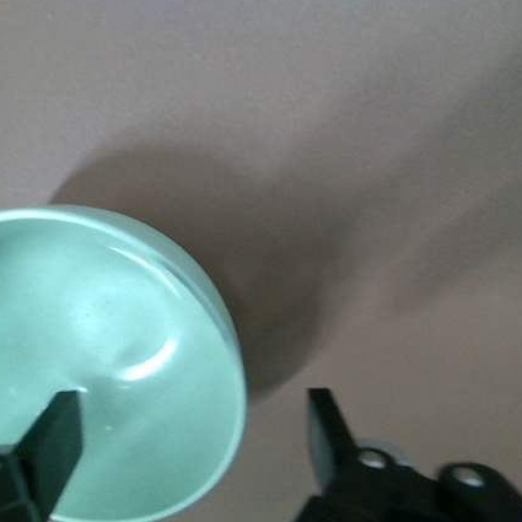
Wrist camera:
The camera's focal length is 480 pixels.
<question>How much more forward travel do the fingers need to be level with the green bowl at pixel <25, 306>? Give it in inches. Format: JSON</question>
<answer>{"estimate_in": 1.7}</answer>
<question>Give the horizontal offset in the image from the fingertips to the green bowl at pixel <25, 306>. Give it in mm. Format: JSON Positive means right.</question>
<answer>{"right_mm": -76}</answer>
